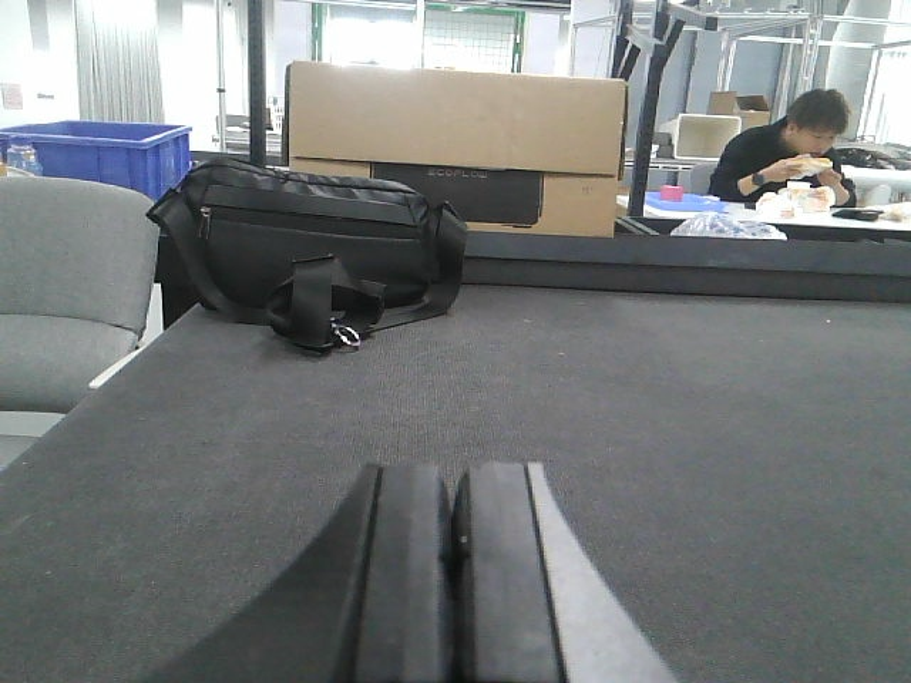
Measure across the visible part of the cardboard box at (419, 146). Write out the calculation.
Actual size: about 44.6 cm
Edge pixels: (289, 139), (621, 159)
Size in the image = sqrt((621 - 289)^2 + (159 - 139)^2) = 333 px
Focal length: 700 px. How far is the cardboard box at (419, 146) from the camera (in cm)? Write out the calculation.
Depth = focal length * actual size / size in the image = 700 * 44.6 / 333 = 93.8 cm
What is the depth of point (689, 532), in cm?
41.6
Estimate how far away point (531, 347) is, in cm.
73.1
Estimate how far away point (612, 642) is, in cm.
7.3
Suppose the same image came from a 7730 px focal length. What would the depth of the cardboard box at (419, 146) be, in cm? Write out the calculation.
Depth = focal length * actual size / size in the image = 7730 * 44.6 / 333 = 1035.3 cm
